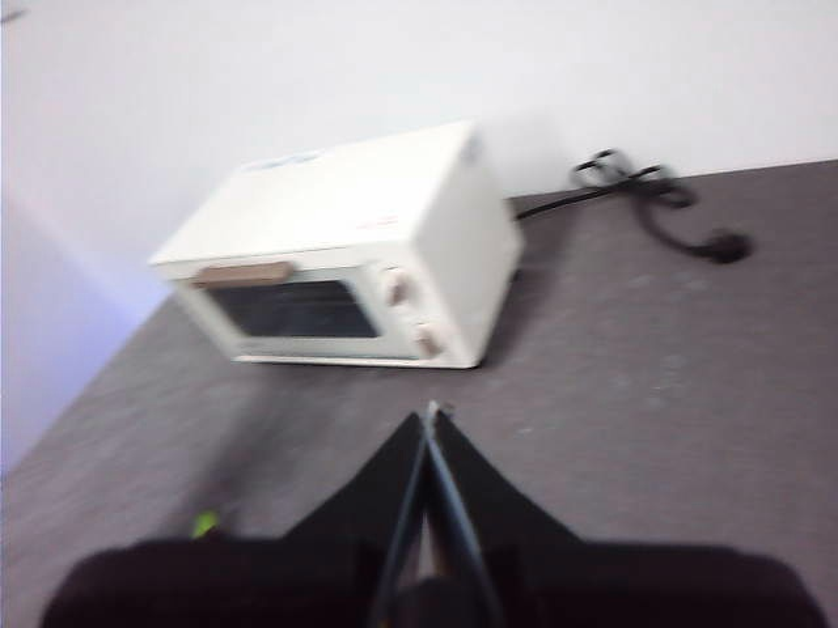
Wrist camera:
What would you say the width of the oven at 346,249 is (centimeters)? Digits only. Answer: 25.7
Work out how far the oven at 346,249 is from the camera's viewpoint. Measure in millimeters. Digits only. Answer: 539
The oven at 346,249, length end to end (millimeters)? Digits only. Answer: 418
